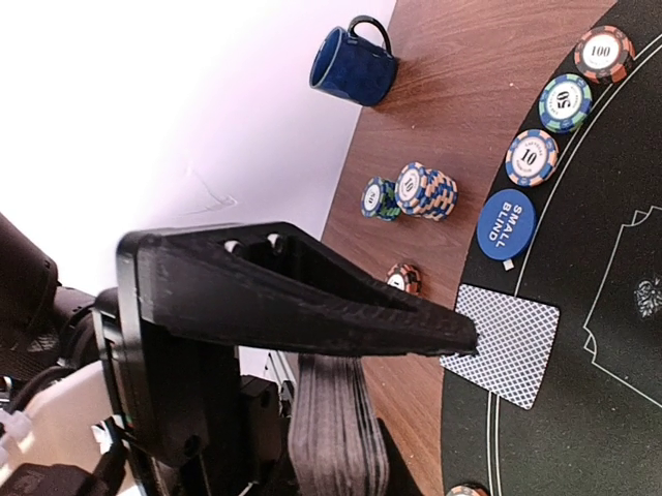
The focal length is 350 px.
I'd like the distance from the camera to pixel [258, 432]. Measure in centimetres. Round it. around 13 cm
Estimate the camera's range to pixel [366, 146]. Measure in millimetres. around 440 mm
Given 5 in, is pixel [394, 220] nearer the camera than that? no
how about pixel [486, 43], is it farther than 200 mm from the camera yes
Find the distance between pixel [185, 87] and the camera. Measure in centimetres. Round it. around 44 cm
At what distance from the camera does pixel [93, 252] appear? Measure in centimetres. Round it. around 47 cm
